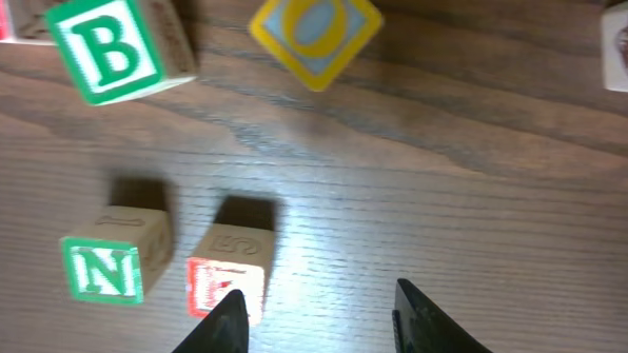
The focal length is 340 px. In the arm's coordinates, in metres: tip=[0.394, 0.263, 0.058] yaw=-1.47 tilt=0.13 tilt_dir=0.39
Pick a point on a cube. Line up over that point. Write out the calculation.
Cube: at (120, 40)
Spot straight below the gripper: (316, 221)
Error right in the picture ≈ -0.060 m
Error up in the picture ≈ 0.073 m
Picture right, in the arm's axes = (cos(yaw), sin(yaw)) = (cos(-1.47), sin(-1.47)) = (0.101, -0.995)
Picture up, in the arm's axes = (-sin(yaw), cos(yaw)) = (0.995, 0.101)
Move = error right × picture right + error up × picture up = -0.060 × (0.101, -0.995) + 0.073 × (0.995, 0.101) = (0.067, 0.067) m
Target = tip + move = (0.394, 0.263) + (0.067, 0.067) = (0.461, 0.330) m
Length of the move = √(0.067² + 0.067²) = 0.095 m
Lined up already (within 0.02 m)? 0.095 ≥ 0.02, so no
